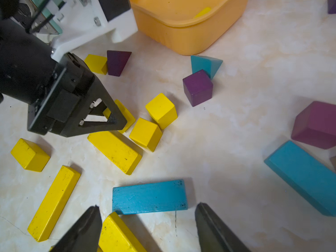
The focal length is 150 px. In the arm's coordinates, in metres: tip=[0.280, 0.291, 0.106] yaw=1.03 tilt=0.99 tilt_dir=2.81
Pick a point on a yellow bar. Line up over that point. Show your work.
Yellow bar: at (124, 243)
Going straight down, the gripper lands at: (173, 214)
Error right in the picture ≈ -0.048 m
Error up in the picture ≈ -0.025 m
Picture right, in the arm's axes = (cos(yaw), sin(yaw)) = (cos(1.03), sin(1.03)) = (0.515, 0.857)
Picture up, in the arm's axes = (-sin(yaw), cos(yaw)) = (-0.857, 0.515)
Move = error right × picture right + error up × picture up = -0.048 × (0.515, 0.857) + (-0.025) × (-0.857, 0.515) = (-0.003, -0.054) m
Target = tip + move = (0.280, 0.291) + (-0.003, -0.054) = (0.277, 0.237) m
Distance to move = √((-0.003)² + (-0.054)²) = 0.054 m
Lined up before the move (within 0.02 m)? 0.054 ≥ 0.02, so no
